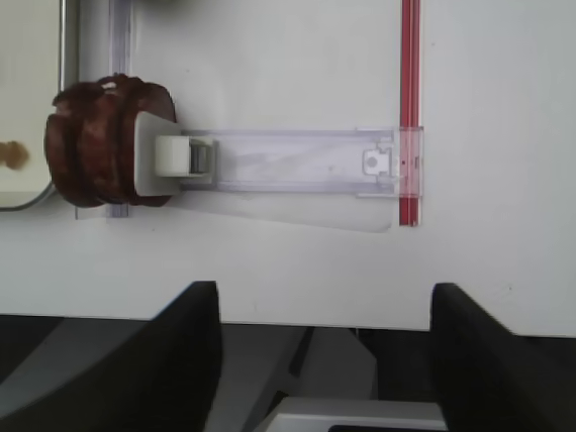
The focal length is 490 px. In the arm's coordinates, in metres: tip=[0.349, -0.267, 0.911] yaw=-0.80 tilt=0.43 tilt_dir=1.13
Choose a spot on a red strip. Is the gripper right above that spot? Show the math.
Red strip: pixel (411, 119)
Spot straight below the gripper: (367, 250)
Error right in the picture ≈ 0.022 m
Error up in the picture ≈ 0.072 m
Picture right, in the arm's axes = (cos(yaw), sin(yaw)) = (cos(-0.80), sin(-0.80)) = (0.697, -0.717)
Picture up, in the arm's axes = (-sin(yaw), cos(yaw)) = (0.717, 0.697)
Move = error right · picture right + error up · picture up = 0.022 · (0.697, -0.717) + 0.072 · (0.717, 0.697) = (0.067, 0.034) m
New position = tip + move = (0.349, -0.267) + (0.067, 0.034) = (0.416, -0.233) m
Distance to move = √(0.067² + 0.034²) = 0.075 m
Lined up (within 0.02 m)? 0.075 ≥ 0.02, so no
